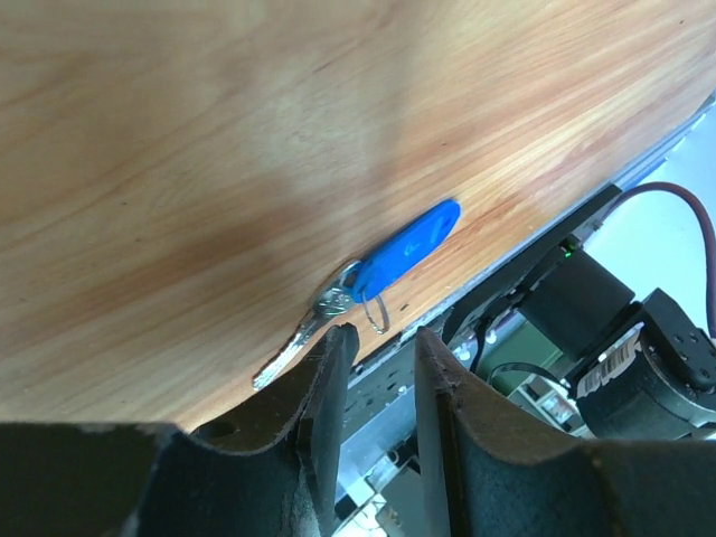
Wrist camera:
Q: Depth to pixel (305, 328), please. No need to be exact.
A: About 15 cm from the camera.
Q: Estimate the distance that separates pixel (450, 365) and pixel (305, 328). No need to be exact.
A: My estimate is 5 cm.
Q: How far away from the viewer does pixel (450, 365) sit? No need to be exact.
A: 11 cm.
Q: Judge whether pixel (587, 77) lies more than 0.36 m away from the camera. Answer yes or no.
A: no
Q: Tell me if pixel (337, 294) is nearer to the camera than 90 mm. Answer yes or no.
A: no
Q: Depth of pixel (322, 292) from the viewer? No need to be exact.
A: I'd estimate 14 cm.
